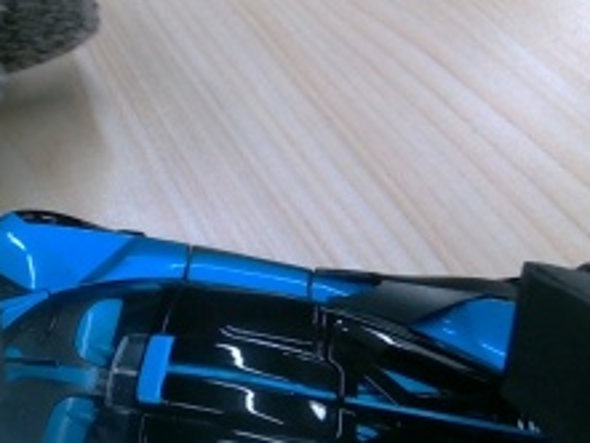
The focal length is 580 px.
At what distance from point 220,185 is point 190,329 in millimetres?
72

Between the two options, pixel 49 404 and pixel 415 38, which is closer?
pixel 49 404

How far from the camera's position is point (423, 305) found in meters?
0.100

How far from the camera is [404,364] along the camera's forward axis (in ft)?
0.295

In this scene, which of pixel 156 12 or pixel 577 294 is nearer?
pixel 577 294

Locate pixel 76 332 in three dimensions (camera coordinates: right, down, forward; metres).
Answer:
(-0.036, 0.018, 0.090)

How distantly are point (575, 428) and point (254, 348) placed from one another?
4.3 centimetres

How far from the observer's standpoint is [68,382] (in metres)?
0.082

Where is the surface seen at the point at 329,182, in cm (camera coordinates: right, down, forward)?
(0.9, -1.0, 16.2)

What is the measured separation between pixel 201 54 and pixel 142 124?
3.6 cm

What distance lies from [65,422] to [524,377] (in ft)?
0.217

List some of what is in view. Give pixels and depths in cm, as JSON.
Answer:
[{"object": "car", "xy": [238, 281], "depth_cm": 10.8}]

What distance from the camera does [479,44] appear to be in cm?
20.7

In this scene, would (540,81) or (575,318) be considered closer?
(575,318)

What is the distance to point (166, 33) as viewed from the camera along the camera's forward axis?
19.1 centimetres

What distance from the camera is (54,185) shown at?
14.8 cm

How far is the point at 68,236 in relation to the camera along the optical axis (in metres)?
0.108

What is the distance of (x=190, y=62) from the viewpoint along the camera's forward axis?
0.603ft
